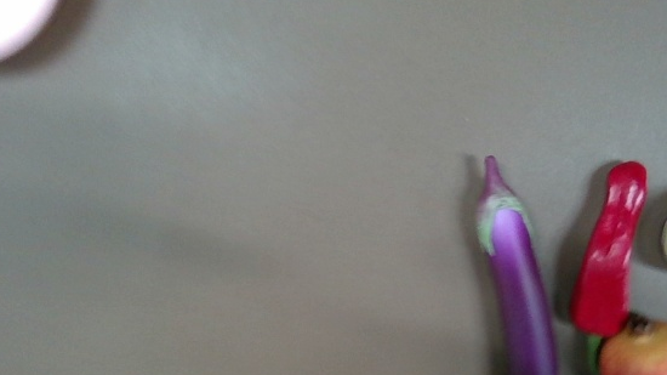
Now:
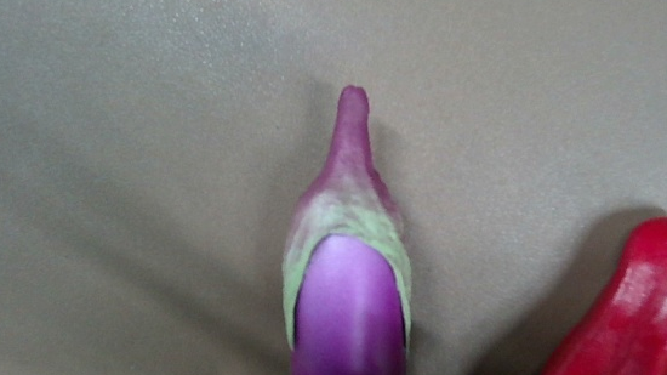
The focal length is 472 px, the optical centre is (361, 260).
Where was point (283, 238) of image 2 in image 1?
[467, 219]
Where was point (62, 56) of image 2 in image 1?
[366, 175]
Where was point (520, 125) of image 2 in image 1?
[550, 146]
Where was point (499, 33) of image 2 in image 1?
[532, 114]
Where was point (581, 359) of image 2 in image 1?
[602, 228]
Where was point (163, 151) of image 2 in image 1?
[412, 199]
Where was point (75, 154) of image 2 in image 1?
[378, 211]
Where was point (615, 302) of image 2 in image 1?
[609, 203]
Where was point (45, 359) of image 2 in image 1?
[382, 298]
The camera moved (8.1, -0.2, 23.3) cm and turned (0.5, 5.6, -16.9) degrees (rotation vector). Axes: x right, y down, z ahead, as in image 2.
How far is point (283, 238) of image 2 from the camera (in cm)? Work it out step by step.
Same point in image 1: (467, 219)
Lens distortion: small
Corrected for the turn = (467, 219) rotated by (-0.5, -5.6, 16.9) degrees = (427, 249)
Disparity in x = 427 − 283 = 144 px
Pixels from centre = 427 − 361 = 66 px
Depth = (focal length × move right − pixels from centre × move ahead) / disparity = (472 × 8.1 − 66 × 23.3) / 144 = (3823.2 − 1537.8) / 144 = 2285.4 / 144 = 15.9 cm
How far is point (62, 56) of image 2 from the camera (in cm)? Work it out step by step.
Same point in image 1: (366, 175)
Lens distortion: small
Corrected for the turn = (366, 175) rotated by (-0.5, -5.6, 16.9) degrees = (344, 177)
Disparity in x = 344 − 62 = 282 px
Pixels from centre = 344 − 361 = -17 px
Depth = (focal length × move right − pixels from centre × move ahead) / disparity = (472 × 8.1 − (-17) × 23.3) / 282 = (3823.2 − (-396.1)) / 282 = 4219.3 / 282 = 15.0 cm
